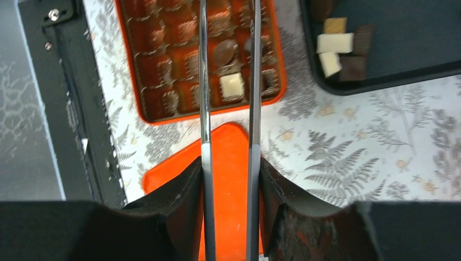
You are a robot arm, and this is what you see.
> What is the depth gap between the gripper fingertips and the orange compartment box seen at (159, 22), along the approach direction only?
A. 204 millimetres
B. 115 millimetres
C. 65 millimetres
A
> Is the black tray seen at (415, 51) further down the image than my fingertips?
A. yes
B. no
B
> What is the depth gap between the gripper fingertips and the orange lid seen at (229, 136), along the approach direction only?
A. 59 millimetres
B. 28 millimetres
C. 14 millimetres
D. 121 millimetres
D
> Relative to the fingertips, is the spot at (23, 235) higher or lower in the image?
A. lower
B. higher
A
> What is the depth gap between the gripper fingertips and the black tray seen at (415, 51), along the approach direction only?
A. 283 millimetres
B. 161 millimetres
B
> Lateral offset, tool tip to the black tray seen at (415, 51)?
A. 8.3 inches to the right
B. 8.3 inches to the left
A
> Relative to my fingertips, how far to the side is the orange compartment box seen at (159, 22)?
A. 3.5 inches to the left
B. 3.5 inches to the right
A
